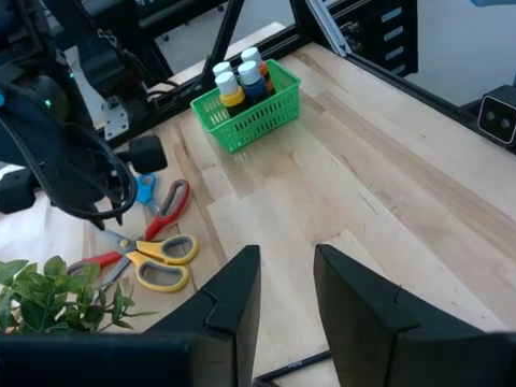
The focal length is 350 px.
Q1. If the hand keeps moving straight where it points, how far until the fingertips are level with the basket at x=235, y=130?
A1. 40.7cm

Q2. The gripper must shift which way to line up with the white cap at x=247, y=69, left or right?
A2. Left

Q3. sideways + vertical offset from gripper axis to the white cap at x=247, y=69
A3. 2.4cm left / 5.7cm up

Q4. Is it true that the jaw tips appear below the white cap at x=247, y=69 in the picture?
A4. Yes

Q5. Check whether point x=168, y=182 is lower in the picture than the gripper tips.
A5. No

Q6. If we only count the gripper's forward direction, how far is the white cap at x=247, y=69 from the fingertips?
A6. 40.8cm

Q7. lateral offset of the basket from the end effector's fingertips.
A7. 4.2cm left

